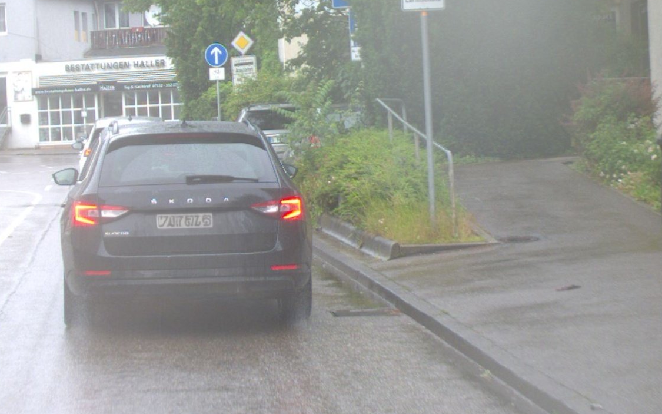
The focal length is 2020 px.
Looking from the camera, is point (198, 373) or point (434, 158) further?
point (434, 158)

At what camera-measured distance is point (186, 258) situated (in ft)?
43.4

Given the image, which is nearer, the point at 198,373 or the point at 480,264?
the point at 198,373

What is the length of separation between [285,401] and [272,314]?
272cm

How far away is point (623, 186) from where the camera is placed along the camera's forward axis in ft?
73.8

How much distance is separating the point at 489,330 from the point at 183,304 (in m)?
2.03

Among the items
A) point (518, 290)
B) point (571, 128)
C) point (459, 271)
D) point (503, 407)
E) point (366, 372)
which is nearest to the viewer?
point (503, 407)

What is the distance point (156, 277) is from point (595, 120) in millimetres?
11328

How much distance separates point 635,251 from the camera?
58.6ft

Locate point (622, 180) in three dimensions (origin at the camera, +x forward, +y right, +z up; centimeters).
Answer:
(2302, 332, 30)

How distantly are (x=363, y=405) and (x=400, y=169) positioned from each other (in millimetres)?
8542

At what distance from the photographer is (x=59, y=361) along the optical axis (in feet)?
43.0

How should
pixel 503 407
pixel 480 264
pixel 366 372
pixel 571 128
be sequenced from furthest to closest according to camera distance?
1. pixel 571 128
2. pixel 480 264
3. pixel 366 372
4. pixel 503 407

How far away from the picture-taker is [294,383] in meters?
13.2

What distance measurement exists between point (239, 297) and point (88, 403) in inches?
93.5

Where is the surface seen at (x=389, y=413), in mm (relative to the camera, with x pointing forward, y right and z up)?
(10664, 307, -1079)

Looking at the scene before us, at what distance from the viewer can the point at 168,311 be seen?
13.3 meters

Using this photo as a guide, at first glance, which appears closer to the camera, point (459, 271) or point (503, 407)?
point (503, 407)

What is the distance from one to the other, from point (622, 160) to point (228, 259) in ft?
34.2

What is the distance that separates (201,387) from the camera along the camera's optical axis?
11409 mm

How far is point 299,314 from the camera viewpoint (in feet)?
45.0

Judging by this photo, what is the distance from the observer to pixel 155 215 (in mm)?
13193

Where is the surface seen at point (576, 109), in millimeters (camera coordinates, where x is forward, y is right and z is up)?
(27121, 3307, 1301)
